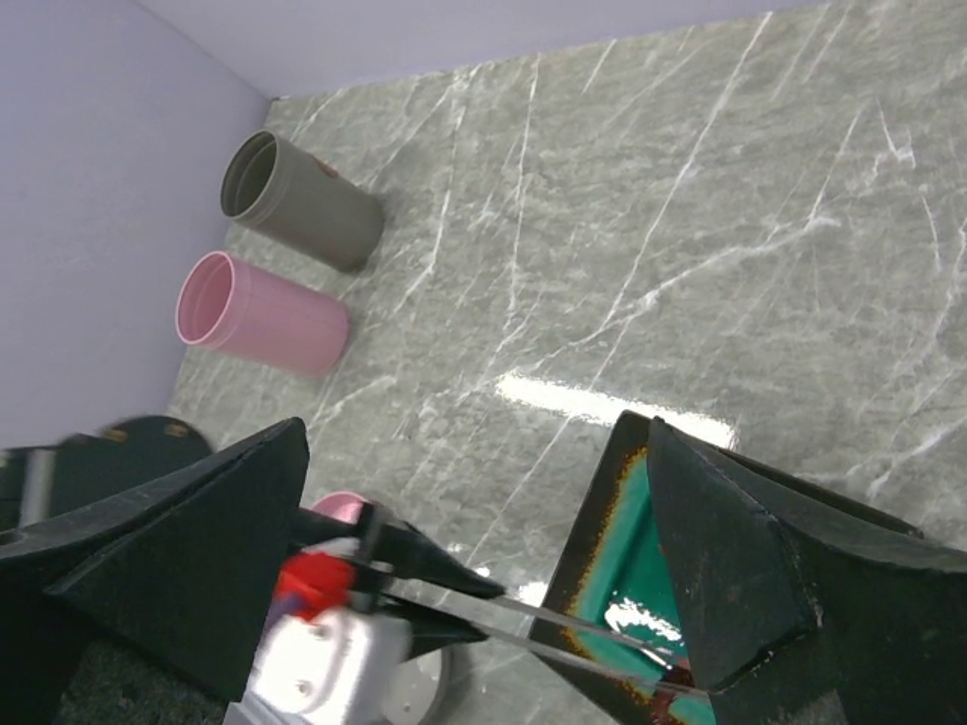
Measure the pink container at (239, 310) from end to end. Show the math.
Actual span: about 18.5 cm
Edges: (182, 292), (347, 335)
Span in the image = sqrt((347 - 182)^2 + (335 - 292)^2) = 171 px
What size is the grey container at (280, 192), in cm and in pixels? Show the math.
Actual span: about 18.5 cm
Edges: (229, 165), (378, 239)
Span in the image = sqrt((378 - 229)^2 + (239 - 165)^2) = 166 px
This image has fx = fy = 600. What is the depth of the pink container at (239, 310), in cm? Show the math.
Distance from the camera = focal length * actual span / span in the image = 600 * 18.5 / 171 = 64.9 cm
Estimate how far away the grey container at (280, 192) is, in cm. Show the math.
Distance from the camera = focal length * actual span / span in the image = 600 * 18.5 / 166 = 66.9 cm
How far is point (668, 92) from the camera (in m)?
0.550
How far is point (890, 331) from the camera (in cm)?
40.1
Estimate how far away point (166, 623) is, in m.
0.087
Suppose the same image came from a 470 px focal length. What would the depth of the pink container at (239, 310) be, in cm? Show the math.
Distance from the camera = focal length * actual span / span in the image = 470 * 18.5 / 171 = 50.8 cm
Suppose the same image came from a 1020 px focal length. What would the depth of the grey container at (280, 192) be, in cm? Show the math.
Distance from the camera = focal length * actual span / span in the image = 1020 * 18.5 / 166 = 113.7 cm
